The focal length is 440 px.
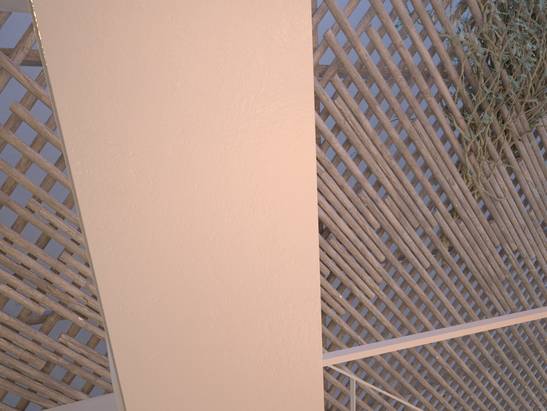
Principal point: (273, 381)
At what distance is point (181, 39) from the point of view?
0.78 ft

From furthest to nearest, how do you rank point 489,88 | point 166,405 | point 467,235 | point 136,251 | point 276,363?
1. point 467,235
2. point 489,88
3. point 276,363
4. point 166,405
5. point 136,251

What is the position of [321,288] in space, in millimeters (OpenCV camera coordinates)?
(216, -420, 1960)

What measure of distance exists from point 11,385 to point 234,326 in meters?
1.48

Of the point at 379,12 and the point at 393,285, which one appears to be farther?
the point at 393,285

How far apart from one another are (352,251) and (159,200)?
71.9 inches

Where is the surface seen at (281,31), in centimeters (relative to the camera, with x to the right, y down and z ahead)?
(0, -20, 25)

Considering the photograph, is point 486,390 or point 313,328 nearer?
point 313,328

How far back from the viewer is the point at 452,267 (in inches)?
90.5

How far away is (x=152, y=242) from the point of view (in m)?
0.27

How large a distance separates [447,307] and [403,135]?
187 centimetres

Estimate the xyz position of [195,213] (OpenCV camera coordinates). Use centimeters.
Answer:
(-5, -10, 27)

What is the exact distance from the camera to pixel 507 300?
259cm

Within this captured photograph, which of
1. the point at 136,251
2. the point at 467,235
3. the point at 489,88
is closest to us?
the point at 136,251

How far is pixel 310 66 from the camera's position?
0.26 metres

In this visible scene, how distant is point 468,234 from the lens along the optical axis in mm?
2264

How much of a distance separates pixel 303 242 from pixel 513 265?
267 centimetres

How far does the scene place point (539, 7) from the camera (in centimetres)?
198

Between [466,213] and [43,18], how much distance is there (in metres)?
2.40

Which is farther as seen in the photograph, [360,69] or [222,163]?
[360,69]

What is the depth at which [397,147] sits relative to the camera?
6.31ft

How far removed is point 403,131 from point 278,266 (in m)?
3.80

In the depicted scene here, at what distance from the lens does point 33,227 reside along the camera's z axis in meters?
2.77
